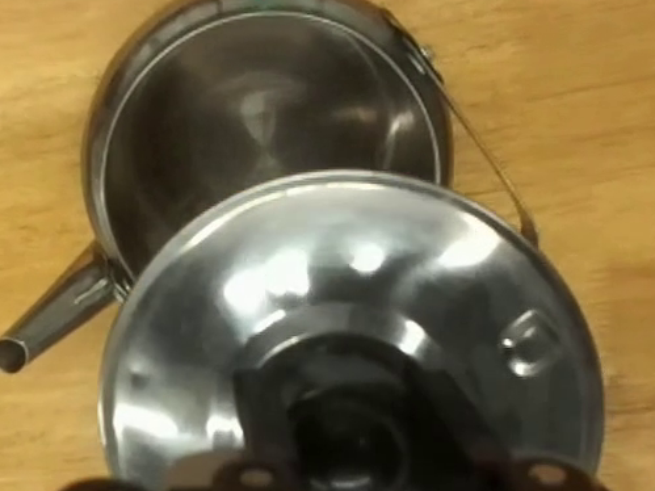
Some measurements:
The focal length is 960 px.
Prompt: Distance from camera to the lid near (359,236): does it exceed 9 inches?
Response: No

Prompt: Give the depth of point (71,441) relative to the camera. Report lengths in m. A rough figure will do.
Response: 0.38 meters

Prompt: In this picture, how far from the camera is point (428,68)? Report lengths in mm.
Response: 274 millimeters

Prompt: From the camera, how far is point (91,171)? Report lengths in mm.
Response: 282 millimeters

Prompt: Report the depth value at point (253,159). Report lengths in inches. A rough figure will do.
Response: 14 inches

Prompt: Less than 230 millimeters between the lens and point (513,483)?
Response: Yes

